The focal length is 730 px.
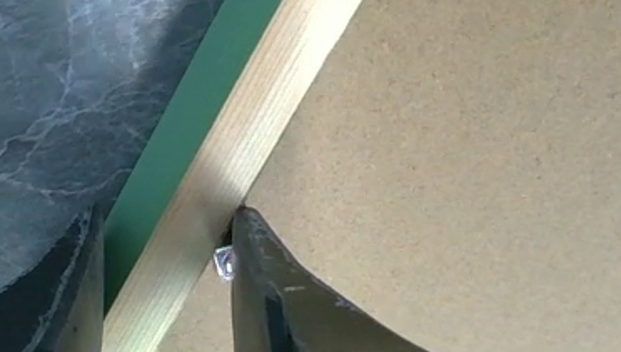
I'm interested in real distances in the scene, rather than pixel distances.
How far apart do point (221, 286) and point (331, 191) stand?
0.032m

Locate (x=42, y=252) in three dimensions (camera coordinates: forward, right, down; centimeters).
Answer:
(14.7, -5.7, 1.6)

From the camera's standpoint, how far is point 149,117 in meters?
0.145

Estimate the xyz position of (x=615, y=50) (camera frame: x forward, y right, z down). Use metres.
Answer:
(0.187, 0.072, -0.030)

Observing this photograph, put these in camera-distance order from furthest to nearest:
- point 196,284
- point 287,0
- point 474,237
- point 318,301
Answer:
point 474,237 > point 196,284 > point 287,0 > point 318,301

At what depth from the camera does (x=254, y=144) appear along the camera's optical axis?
0.461 feet

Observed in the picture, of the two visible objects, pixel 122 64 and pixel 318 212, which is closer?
pixel 122 64

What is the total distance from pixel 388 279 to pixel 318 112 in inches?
2.16

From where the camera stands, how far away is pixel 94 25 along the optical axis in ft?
0.429

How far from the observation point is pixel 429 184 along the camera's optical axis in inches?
6.97

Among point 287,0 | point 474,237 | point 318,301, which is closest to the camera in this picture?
point 318,301

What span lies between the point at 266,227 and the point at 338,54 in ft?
0.128

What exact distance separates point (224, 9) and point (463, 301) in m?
0.108

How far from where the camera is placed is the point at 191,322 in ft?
0.527

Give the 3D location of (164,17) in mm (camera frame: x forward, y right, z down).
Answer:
(137, -29, -31)

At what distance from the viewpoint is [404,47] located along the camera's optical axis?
0.154 m

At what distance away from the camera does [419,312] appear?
19.8 cm

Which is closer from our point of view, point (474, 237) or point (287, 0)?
point (287, 0)

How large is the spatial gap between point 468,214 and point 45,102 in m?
0.108

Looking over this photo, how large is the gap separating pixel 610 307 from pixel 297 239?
0.394ft

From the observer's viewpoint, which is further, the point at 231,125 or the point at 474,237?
the point at 474,237

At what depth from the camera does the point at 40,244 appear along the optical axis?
146mm

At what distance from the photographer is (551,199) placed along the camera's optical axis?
0.202 m
